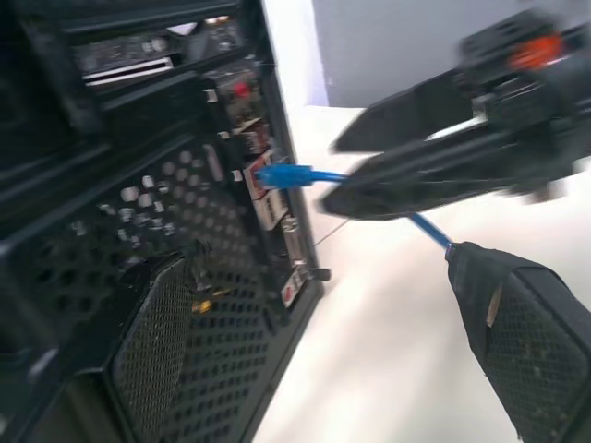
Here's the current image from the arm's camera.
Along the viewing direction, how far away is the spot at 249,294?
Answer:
203 millimetres
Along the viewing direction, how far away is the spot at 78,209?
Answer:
115 millimetres
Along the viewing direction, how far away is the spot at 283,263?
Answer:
238 millimetres
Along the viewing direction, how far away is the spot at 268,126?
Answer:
211 millimetres
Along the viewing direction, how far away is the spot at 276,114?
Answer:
217 millimetres
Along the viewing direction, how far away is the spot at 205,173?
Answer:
169 millimetres
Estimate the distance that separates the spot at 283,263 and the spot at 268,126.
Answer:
87 millimetres
